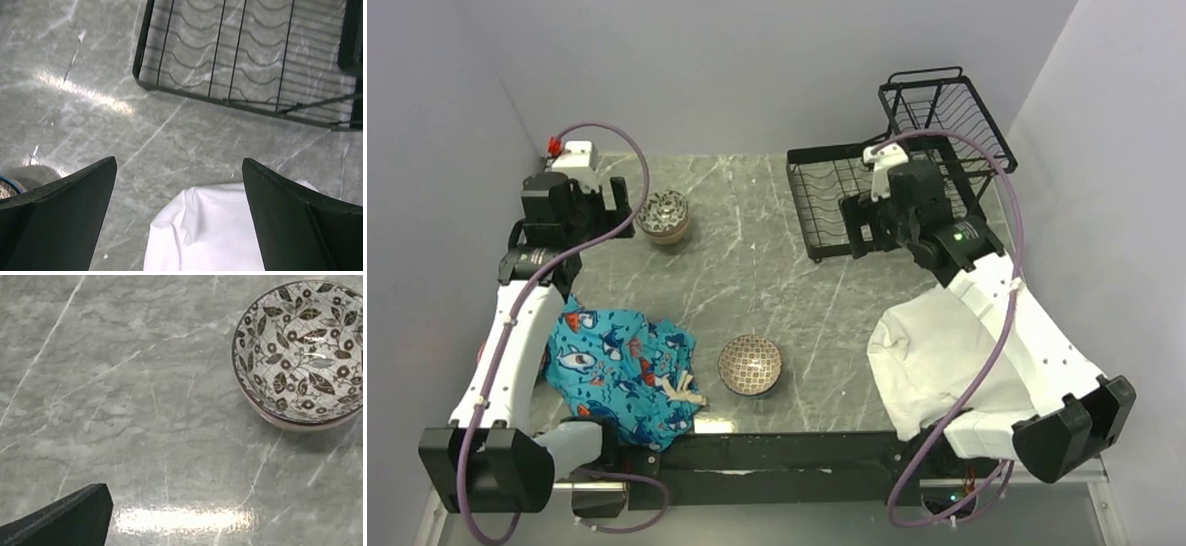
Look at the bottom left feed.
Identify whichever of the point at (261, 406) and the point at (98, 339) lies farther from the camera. point at (98, 339)
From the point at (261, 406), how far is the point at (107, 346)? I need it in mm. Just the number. 177
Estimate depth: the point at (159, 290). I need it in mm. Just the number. 460
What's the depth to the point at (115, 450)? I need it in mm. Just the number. 414
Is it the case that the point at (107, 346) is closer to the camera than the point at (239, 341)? nope
